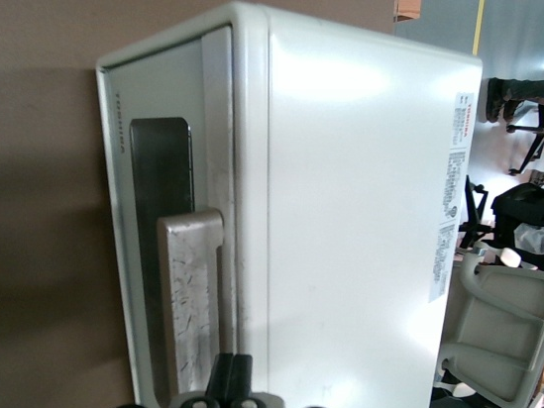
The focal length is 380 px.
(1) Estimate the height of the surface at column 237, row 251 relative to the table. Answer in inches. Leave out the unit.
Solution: 7.9
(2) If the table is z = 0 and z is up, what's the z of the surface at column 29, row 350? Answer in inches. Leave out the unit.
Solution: 0.0
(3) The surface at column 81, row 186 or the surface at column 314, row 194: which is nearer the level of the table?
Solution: surface at column 81, row 186
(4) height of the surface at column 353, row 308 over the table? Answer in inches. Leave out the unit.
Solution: 8.3
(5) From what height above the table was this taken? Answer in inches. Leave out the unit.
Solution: 13.1
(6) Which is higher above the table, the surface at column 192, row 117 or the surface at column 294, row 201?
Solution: surface at column 294, row 201
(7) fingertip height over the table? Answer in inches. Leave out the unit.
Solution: 8.8
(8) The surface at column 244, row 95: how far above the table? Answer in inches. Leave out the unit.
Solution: 8.1
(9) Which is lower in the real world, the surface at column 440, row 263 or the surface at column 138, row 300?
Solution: surface at column 138, row 300
